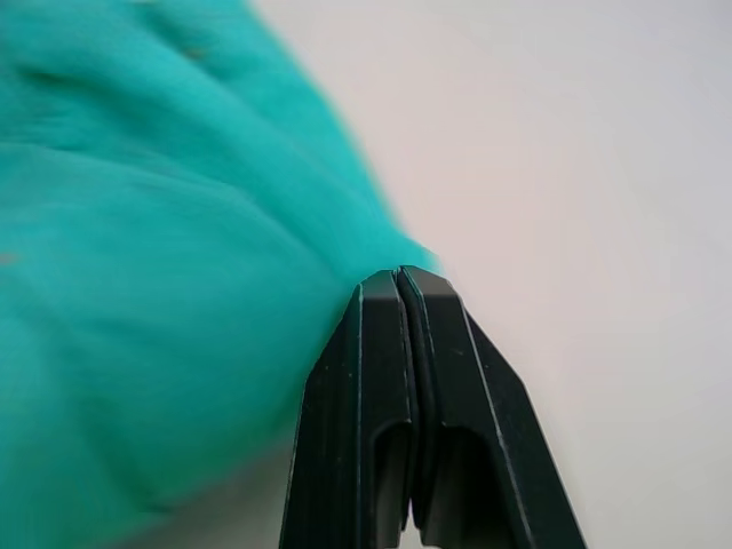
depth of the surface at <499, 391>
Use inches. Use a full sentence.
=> The surface at <499, 391> appears at a camera distance of 2.4 in.
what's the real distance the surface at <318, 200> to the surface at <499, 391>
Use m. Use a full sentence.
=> The distance from the surface at <318, 200> to the surface at <499, 391> is 0.064 m.
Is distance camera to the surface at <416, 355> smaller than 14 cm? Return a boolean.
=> True
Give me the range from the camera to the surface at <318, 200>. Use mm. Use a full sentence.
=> The range from the camera to the surface at <318, 200> is 108 mm.
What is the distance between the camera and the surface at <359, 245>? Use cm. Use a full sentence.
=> The camera sees the surface at <359, 245> at a depth of 10.3 cm.
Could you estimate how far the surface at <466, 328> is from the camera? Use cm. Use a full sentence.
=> Relative to the camera, the surface at <466, 328> sits at a depth of 6.9 cm.
